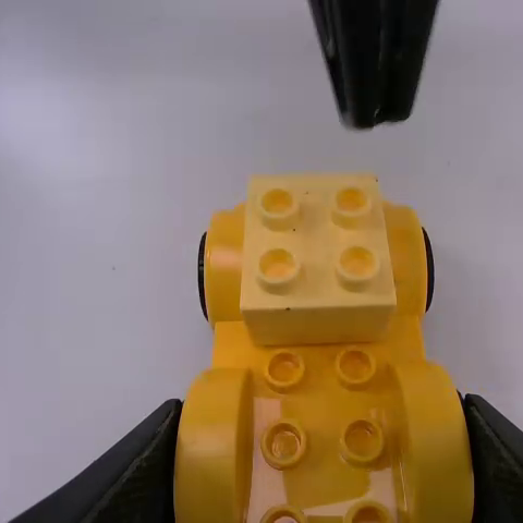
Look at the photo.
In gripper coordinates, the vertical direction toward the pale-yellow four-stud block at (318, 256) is up.
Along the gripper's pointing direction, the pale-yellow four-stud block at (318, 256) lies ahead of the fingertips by 1cm.
